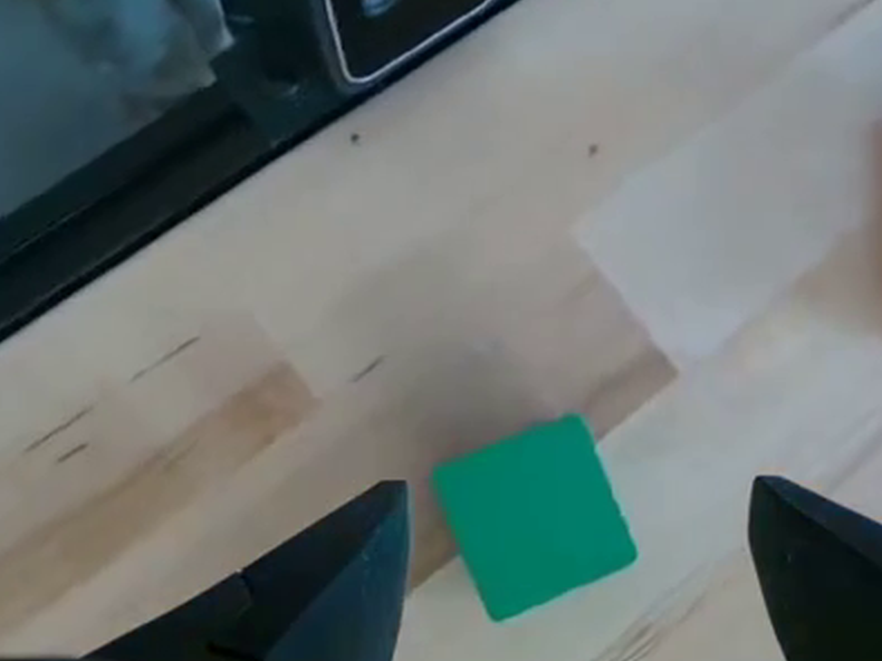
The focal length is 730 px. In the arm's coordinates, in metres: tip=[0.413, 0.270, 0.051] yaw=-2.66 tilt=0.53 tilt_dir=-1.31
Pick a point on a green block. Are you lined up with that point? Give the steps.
Green block: pixel (528, 496)
Going straight down, the gripper lands at: (559, 507)
Gap right in the picture ≈ -0.006 m
Gap up in the picture ≈ 0.002 m
Picture right, in the arm's axes = (cos(yaw), sin(yaw)) = (cos(-2.66), sin(-2.66)) = (-0.886, -0.463)
Picture up, in the arm's axes = (-sin(yaw), cos(yaw)) = (0.463, -0.886)
Move = gap right × picture right + gap up × picture up = -0.006 × (-0.886, -0.463) + 0.002 × (0.463, -0.886) = (0.006, 0.001) m
Target = tip + move = (0.413, 0.270) + (0.006, 0.001) = (0.419, 0.271) m
Length of the move = √(0.006² + 0.001²) = 0.006 m
Lined up (within 0.02 m)? 0.006 < 0.02, so yes
